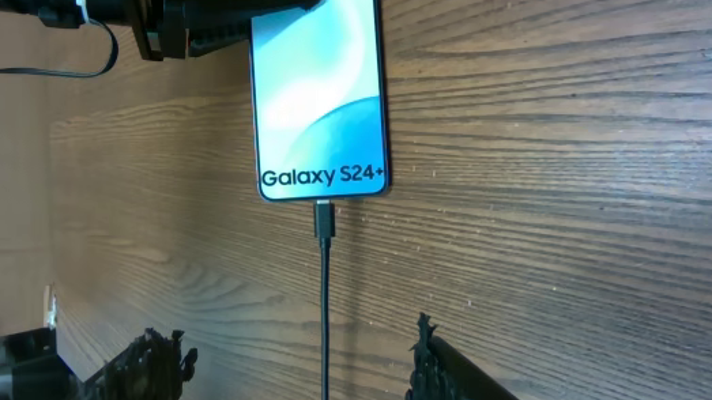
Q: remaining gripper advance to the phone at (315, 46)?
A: 212 mm
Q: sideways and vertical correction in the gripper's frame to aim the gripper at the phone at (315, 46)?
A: 7 mm to the right; 41 mm up
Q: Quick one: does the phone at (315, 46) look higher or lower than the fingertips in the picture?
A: higher
